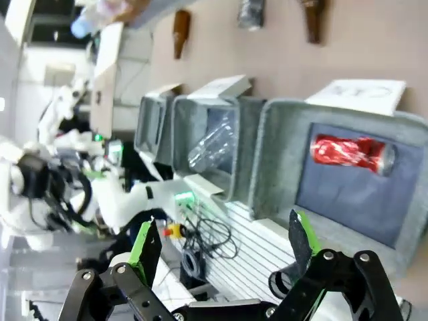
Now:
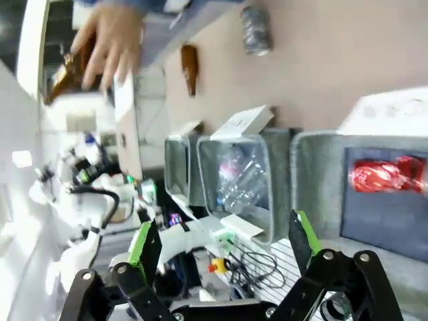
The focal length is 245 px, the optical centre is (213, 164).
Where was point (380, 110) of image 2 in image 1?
[349, 90]
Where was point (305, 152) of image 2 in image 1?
[274, 118]
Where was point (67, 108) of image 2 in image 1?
[48, 60]
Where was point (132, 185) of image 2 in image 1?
[100, 143]
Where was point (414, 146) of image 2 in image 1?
[376, 130]
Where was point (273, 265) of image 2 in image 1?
[227, 234]
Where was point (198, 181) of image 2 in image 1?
[168, 139]
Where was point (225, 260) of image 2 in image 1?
[181, 226]
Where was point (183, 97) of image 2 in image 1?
[168, 59]
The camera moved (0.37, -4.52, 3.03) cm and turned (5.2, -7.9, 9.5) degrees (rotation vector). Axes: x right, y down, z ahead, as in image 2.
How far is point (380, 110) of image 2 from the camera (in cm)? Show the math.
Same point in image 1: (349, 90)
Lens distortion: too large to triangulate
Depth by eye ~ 25.6 cm
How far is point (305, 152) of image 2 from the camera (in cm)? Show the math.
Same point in image 1: (274, 118)
Lens distortion: too large to triangulate
Depth by eye ~ 37.1 cm
